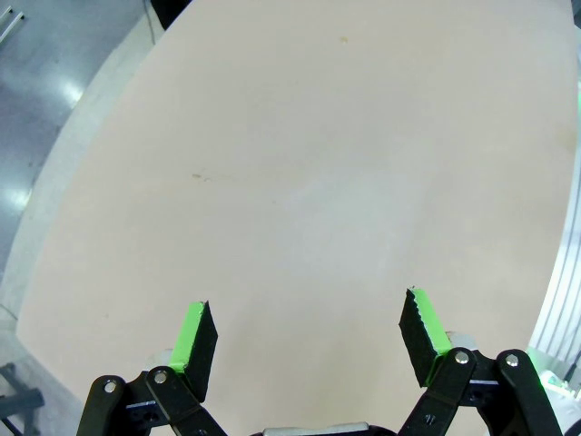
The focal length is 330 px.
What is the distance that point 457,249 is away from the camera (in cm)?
32.3

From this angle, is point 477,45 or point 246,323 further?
point 477,45

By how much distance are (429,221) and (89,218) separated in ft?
1.326

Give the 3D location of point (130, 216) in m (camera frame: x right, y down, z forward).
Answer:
(-0.189, -0.007, 0.359)

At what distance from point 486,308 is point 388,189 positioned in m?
0.172

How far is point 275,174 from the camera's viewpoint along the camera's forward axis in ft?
1.157

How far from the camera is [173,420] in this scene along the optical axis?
0.075 meters

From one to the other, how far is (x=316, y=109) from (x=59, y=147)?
1692 millimetres

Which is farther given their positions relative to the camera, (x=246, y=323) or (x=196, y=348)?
(x=246, y=323)

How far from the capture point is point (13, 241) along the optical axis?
4.554ft

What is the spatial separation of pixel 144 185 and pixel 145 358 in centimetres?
20.1

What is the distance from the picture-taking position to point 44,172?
142.8 centimetres

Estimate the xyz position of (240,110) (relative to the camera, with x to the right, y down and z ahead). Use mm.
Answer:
(-59, -132, 370)

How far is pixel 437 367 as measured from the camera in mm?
98

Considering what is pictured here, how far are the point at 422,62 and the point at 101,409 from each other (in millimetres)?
449

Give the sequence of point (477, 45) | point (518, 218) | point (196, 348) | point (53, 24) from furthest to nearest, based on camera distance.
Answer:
point (53, 24) → point (477, 45) → point (518, 218) → point (196, 348)

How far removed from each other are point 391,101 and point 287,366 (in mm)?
317

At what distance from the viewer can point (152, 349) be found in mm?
330

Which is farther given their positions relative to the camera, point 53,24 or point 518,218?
point 53,24

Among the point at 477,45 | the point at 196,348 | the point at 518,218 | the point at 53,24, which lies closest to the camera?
the point at 196,348

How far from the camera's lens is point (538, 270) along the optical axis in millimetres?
310

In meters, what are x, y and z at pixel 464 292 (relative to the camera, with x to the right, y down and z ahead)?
(0.187, 0.074, 0.315)

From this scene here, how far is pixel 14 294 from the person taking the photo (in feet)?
4.445
